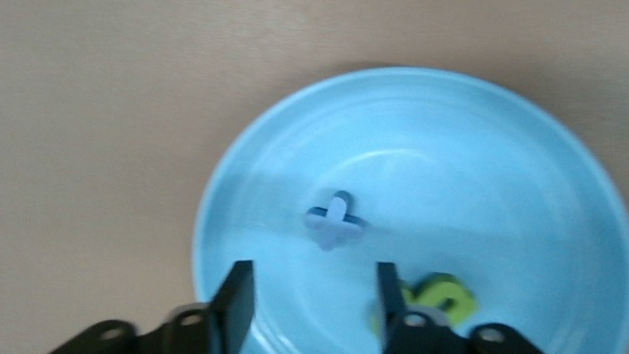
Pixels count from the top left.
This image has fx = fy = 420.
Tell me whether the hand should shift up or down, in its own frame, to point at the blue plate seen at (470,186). up
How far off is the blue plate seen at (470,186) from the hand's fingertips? around 3.5 inches
